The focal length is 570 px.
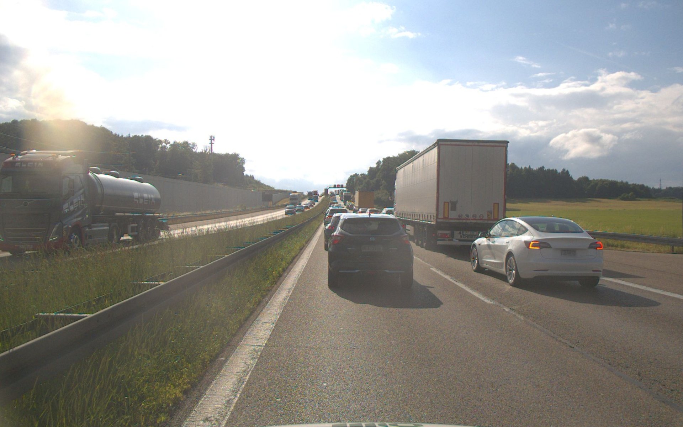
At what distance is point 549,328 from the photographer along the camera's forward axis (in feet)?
24.9

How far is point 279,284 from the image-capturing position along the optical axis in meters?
12.0

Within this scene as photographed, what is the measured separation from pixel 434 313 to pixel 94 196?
19425mm

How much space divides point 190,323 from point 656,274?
42.8 ft

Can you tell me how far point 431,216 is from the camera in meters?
21.6

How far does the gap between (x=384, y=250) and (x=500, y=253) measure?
3.55 meters

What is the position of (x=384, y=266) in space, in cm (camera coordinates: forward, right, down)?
(1107, 71, 104)

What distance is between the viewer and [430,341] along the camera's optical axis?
690 centimetres

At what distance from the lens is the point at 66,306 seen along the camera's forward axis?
501cm

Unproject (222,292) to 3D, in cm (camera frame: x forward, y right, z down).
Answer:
(767, -166, 105)

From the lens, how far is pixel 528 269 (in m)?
11.7

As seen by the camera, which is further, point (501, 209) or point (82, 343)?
point (501, 209)

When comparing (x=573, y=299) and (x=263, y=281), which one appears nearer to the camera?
(x=573, y=299)

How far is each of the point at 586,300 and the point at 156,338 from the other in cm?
778

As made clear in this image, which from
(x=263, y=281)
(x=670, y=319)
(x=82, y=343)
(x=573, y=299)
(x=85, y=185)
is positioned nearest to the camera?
(x=82, y=343)

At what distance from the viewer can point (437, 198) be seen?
20829mm

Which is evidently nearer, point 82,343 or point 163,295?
point 82,343

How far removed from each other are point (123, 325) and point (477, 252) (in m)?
11.7

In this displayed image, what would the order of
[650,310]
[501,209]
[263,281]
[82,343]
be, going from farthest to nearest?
[501,209], [263,281], [650,310], [82,343]

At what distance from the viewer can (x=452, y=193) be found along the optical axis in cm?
2082

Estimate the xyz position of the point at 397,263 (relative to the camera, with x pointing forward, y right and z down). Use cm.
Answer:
(1110, 98, 98)

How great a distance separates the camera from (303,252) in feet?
67.9

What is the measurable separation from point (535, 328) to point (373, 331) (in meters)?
2.19
